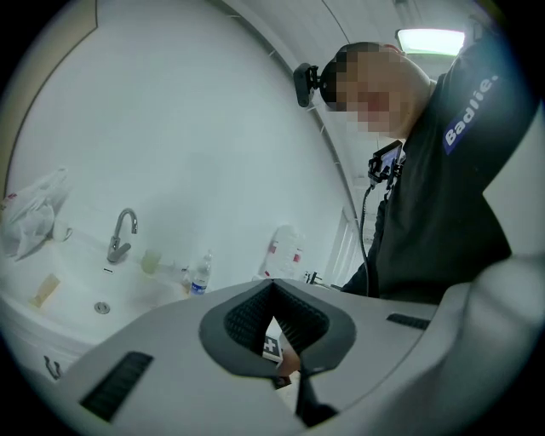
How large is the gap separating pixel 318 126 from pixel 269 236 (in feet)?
5.195

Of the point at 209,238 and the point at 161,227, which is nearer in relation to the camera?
the point at 161,227

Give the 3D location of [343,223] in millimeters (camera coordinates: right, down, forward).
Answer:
(1823, 131, 3032)

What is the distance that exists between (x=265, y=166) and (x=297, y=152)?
492mm

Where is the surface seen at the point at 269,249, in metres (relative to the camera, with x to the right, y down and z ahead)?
(-0.022, 0.273, 1.089)

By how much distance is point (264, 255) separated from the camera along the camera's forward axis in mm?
1064

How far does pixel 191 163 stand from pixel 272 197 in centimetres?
63.7

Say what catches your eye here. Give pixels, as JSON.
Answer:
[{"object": "thin black cable", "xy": [363, 240]}]

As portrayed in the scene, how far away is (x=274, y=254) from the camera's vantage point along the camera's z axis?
1008 mm

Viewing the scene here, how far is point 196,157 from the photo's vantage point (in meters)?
0.601

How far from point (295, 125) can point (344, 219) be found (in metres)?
2.685

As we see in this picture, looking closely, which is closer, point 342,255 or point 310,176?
point 310,176

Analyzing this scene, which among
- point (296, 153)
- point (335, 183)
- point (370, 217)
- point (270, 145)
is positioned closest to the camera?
point (270, 145)

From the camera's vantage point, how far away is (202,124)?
57.9cm

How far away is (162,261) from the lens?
0.527m

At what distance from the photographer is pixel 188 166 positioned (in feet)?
1.907

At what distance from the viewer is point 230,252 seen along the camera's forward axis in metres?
0.831

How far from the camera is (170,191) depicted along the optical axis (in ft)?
1.764
